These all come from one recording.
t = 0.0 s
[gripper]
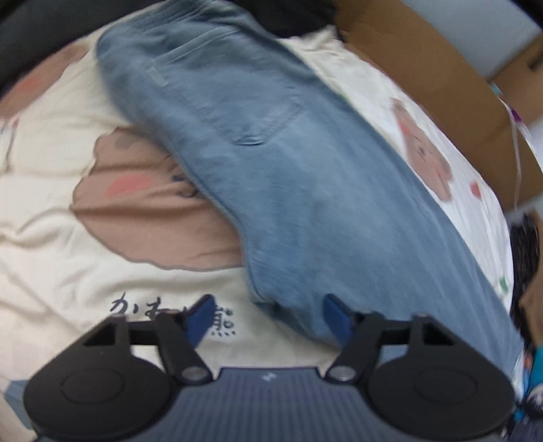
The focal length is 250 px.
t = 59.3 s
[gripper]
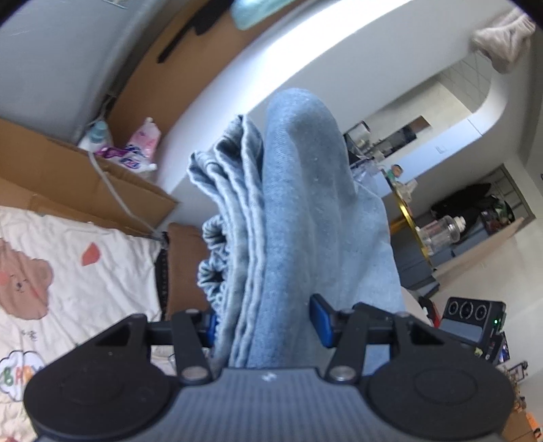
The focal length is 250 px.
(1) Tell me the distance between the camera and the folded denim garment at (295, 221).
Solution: approximately 13 cm
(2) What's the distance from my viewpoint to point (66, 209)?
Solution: approximately 58 cm
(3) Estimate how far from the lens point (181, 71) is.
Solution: approximately 69 cm
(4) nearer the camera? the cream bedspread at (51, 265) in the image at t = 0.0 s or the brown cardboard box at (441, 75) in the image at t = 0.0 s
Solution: the cream bedspread
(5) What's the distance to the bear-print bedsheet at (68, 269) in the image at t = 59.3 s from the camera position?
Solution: approximately 52 cm
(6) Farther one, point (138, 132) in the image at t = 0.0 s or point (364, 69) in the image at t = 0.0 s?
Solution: point (364, 69) in the image at t = 0.0 s
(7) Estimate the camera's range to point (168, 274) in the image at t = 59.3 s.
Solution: approximately 76 cm
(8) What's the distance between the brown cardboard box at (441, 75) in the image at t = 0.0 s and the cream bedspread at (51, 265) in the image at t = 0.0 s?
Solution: approximately 86 cm
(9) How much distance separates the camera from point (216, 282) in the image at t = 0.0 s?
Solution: approximately 20 cm
